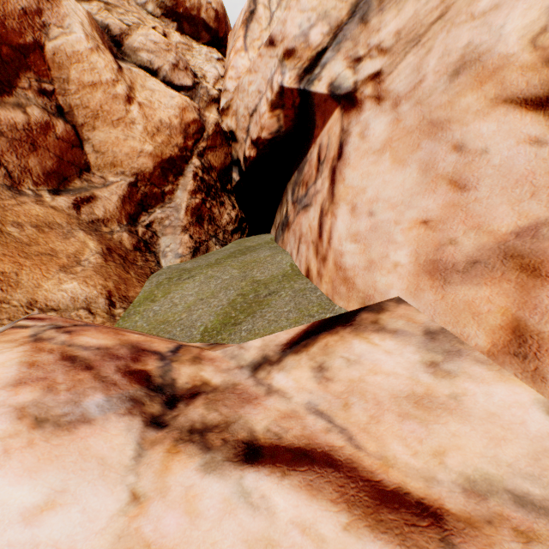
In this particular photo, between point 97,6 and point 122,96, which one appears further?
point 97,6

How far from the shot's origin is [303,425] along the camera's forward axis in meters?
2.73

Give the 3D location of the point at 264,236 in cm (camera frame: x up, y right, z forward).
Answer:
(176, -45, 1264)

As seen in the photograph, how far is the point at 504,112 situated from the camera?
3.05m

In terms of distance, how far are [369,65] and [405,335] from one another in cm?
509

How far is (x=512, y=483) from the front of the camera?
2062 millimetres

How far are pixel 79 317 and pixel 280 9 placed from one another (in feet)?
35.3

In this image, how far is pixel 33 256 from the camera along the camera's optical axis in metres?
5.92

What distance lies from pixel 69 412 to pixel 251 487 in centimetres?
189

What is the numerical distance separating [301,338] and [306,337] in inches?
2.8

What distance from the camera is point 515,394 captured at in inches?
101

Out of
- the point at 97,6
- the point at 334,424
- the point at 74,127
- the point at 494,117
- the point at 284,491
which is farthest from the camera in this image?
the point at 97,6

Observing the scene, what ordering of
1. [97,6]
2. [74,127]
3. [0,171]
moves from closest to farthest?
[0,171]
[74,127]
[97,6]

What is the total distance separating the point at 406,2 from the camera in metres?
4.71

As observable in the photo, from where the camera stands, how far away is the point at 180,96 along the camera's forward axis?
8.75 m

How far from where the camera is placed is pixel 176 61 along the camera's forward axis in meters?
9.47

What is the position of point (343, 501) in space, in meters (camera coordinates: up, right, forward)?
(-1.71, 0.52, 2.07)

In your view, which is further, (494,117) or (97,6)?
(97,6)

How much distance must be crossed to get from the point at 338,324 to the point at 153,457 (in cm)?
260

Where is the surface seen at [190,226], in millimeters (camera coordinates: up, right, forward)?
(1767, -3104, 10188)

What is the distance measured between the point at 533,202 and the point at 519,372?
167 centimetres

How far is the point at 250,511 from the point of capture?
206 cm

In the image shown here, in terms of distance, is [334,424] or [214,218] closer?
[334,424]
